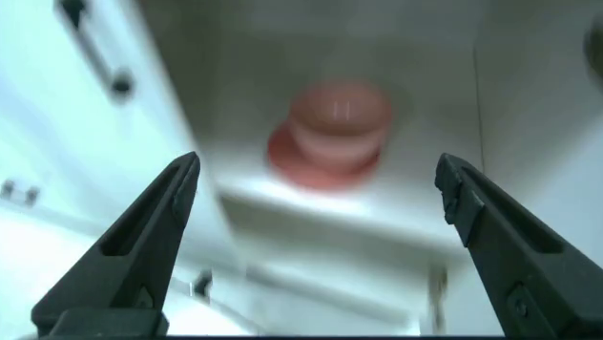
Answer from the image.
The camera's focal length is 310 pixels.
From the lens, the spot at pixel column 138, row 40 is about 0.27 metres away.
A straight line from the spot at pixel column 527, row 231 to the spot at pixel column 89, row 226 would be 1.02 metres long.
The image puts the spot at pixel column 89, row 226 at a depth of 0.85 metres.
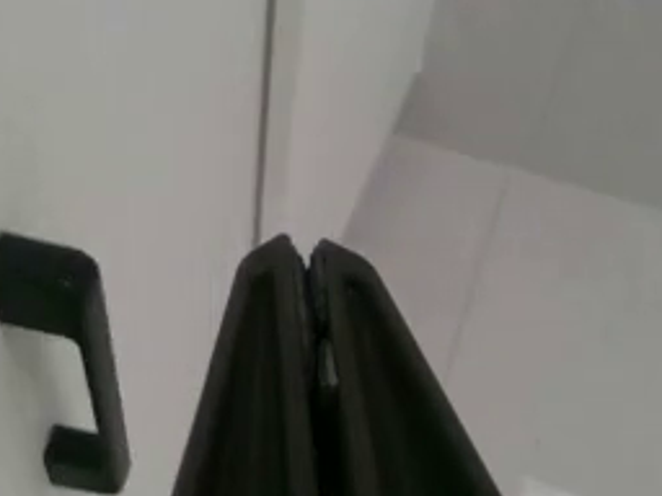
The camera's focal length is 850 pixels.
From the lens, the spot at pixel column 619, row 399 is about 0.91 metres away.
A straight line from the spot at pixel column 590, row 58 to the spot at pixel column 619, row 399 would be 0.41 metres long.
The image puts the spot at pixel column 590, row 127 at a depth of 1.10 metres.
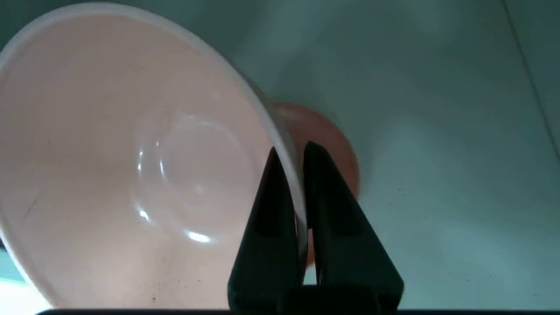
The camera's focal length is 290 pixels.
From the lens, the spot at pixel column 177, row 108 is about 0.15 metres away.
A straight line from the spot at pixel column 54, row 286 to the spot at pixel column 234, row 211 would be 0.09 metres long.
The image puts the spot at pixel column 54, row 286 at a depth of 0.14 metres.
